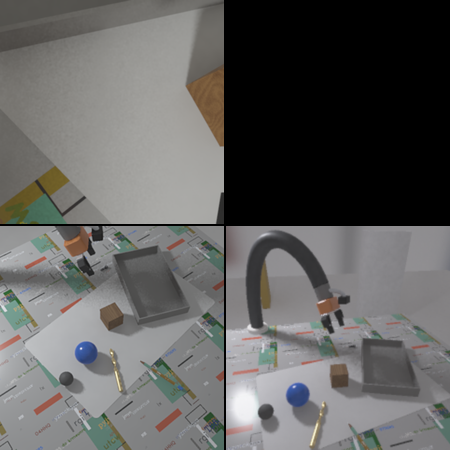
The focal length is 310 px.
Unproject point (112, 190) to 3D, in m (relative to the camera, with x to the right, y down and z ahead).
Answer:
(0.000, 0.055, 0.214)

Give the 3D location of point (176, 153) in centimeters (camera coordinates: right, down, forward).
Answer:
(4.7, 3.0, 22.6)

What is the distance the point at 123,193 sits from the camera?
0.215 m

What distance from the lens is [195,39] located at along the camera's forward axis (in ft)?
0.787

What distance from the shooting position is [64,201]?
208 millimetres

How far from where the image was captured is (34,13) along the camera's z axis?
21.5 centimetres

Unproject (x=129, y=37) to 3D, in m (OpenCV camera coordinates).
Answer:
(0.013, -0.055, 0.230)

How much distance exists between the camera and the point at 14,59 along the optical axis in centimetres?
21.2

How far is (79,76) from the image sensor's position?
21.9 centimetres

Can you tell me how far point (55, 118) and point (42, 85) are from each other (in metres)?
0.025

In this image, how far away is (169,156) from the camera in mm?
225

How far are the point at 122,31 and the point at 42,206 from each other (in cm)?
13.6

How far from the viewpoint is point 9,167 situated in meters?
0.203

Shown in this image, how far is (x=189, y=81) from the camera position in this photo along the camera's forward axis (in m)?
0.235
